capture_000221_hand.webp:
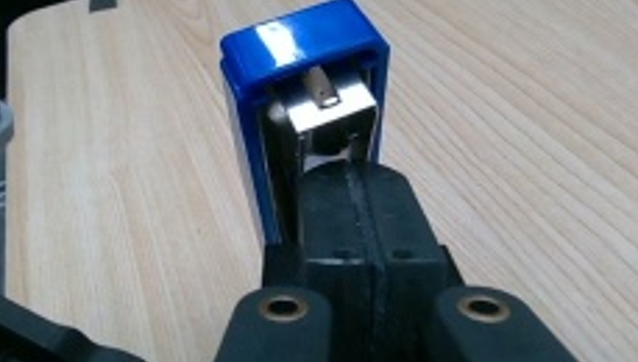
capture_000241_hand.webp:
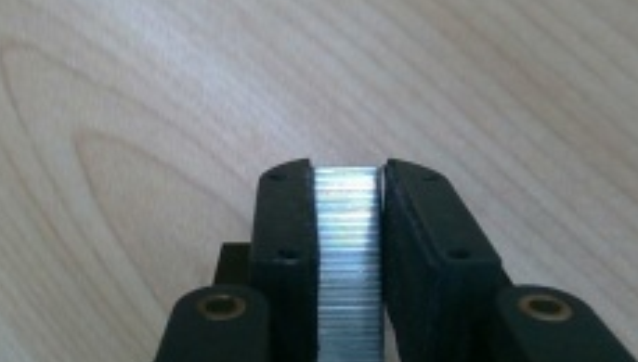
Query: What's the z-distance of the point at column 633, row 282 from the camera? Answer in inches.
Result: 4.7 in
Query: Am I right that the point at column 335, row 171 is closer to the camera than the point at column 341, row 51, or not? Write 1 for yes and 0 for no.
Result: 1
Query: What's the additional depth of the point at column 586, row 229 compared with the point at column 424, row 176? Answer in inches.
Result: 1.1 in
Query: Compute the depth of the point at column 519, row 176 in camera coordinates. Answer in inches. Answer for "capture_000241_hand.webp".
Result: 4.9 in
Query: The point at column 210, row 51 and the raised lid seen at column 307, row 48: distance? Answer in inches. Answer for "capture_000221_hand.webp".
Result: 10.9 in
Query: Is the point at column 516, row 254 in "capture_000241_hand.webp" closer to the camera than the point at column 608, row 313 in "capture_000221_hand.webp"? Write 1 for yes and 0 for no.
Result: 1
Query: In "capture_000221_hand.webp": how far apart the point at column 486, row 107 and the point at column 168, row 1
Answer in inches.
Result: 9.9 in
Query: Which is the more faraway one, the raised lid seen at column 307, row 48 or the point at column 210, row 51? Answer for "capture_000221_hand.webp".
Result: the point at column 210, row 51
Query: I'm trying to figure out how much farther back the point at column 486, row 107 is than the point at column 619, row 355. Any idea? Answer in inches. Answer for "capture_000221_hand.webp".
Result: 4.0 in
